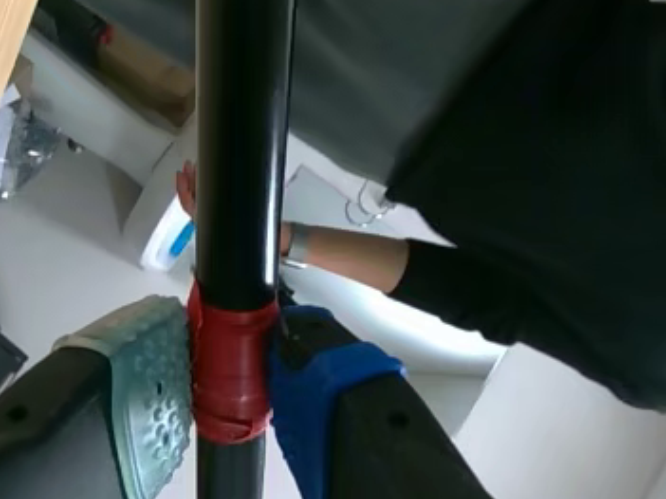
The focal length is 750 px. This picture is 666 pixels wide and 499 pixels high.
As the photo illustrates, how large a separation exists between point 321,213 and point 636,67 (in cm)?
192.5

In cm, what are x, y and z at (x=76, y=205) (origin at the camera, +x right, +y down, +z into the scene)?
(-76.1, -12.9, 218.9)

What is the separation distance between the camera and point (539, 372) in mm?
2541

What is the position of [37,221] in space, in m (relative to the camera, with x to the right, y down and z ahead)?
(-0.868, -0.083, 2.150)

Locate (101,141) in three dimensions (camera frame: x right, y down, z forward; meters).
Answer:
(-0.640, -0.298, 2.050)

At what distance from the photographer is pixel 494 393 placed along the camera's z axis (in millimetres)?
2492

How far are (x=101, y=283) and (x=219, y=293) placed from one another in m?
2.159

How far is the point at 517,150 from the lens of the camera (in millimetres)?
694

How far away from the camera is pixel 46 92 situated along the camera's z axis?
1.997 m

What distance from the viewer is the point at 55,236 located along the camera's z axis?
2155 mm

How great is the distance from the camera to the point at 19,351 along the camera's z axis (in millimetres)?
1925

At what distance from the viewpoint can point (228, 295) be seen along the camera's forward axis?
0.118m

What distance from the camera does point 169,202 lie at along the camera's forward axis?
192.9 centimetres

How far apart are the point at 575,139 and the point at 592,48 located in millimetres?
78

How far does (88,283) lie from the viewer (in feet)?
7.081
